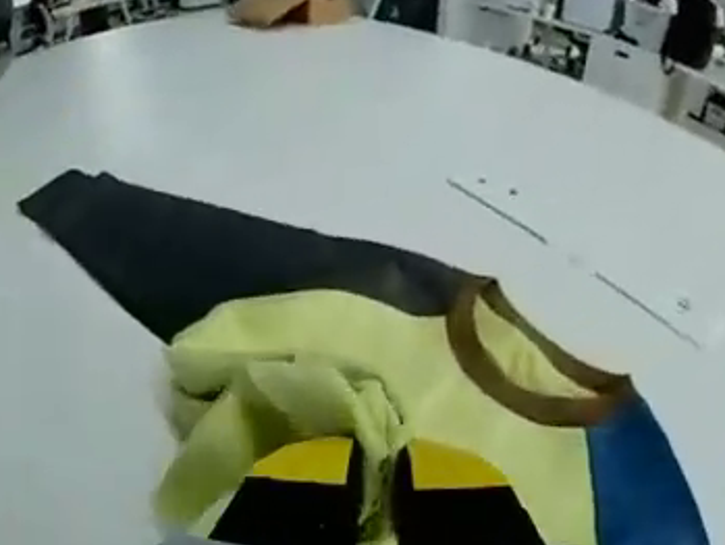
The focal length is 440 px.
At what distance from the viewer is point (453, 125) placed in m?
0.543

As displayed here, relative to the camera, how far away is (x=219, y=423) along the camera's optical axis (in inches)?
6.12

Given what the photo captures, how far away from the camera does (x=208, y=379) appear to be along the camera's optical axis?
0.210 metres

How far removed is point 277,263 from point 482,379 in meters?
0.166

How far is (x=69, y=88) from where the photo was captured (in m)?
0.704

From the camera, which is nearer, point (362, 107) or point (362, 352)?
point (362, 352)

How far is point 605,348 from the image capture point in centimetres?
26.6

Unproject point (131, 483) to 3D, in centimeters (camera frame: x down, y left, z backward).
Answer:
(10.6, 11.2, -17.7)

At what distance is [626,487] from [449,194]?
0.989 feet

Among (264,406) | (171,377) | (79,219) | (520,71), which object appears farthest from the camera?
(520,71)

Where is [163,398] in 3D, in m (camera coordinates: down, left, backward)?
(0.072, 0.110, -0.221)

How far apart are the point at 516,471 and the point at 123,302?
267mm

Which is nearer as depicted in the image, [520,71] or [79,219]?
[79,219]

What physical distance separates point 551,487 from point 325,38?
41.31 inches

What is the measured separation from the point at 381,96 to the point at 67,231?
0.470m

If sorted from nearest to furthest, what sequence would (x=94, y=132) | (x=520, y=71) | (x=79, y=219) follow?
(x=79, y=219) → (x=94, y=132) → (x=520, y=71)

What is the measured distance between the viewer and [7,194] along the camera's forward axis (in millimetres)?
389

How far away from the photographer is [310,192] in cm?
40.2

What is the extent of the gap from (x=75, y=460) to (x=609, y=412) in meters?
0.294

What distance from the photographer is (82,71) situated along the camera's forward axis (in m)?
0.801

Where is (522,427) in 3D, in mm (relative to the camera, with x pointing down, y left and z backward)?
(86, -86, -219)

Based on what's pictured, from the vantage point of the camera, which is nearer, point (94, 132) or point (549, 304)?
point (549, 304)

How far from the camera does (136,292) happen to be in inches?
11.25
